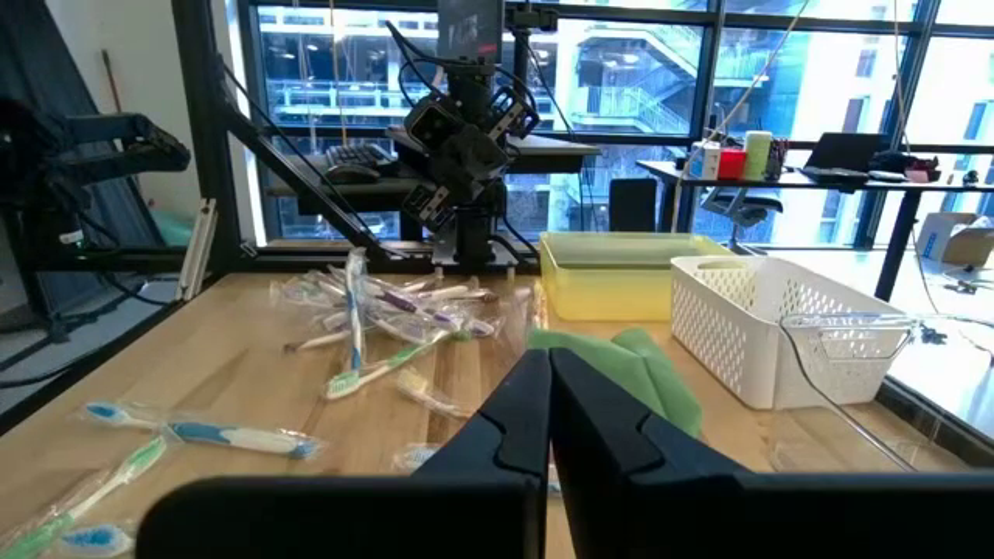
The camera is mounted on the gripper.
- How distant is the green toothbrush at pixel (53,527) from the gripper fingertips? Give it in millimetres.
- About 354 millimeters
